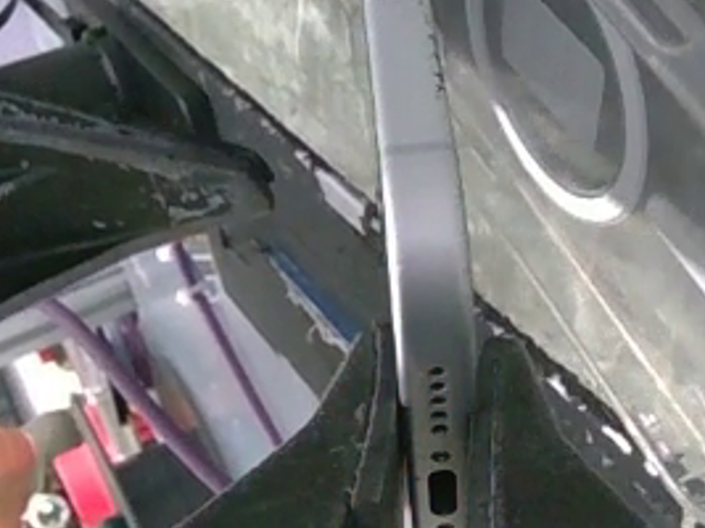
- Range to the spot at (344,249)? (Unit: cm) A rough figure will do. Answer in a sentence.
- The spot at (344,249) has a depth from the camera of 36 cm.
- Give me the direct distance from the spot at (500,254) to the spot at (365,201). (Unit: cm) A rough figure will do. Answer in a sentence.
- The actual distance between the spot at (500,254) and the spot at (365,201) is close to 8 cm.
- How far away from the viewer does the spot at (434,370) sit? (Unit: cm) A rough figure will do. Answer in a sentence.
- Looking through the camera, the spot at (434,370) is about 11 cm away.
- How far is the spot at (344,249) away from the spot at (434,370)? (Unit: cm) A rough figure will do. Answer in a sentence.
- The distance separating the spot at (344,249) and the spot at (434,370) is roughly 25 cm.
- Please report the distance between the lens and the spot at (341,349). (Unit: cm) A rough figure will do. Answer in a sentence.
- The estimated depth of the spot at (341,349) from the camera is 39 cm.
